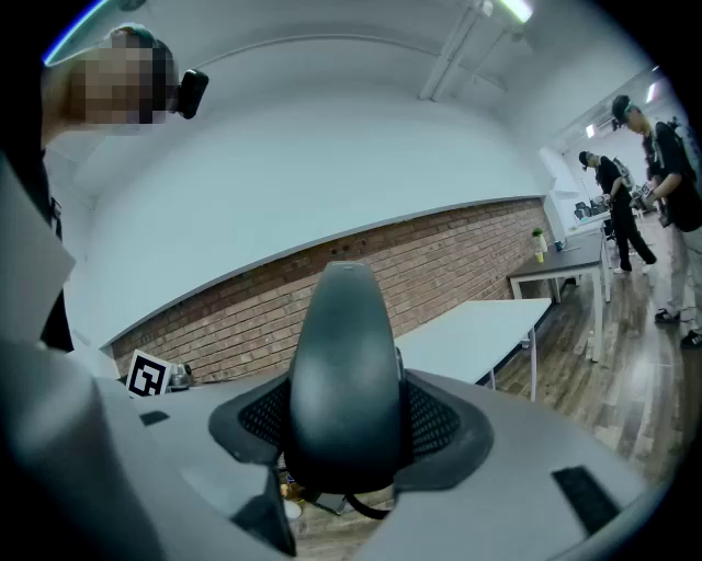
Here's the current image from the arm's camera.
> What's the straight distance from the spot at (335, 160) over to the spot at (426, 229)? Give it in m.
approximately 0.745 metres
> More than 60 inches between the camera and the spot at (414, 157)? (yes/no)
no
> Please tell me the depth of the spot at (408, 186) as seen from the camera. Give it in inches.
approximately 36.5 inches
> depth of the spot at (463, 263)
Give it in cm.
approximately 106.3 centimetres
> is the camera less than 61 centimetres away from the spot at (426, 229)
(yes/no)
no
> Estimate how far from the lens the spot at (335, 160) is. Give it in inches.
approximately 34.7 inches
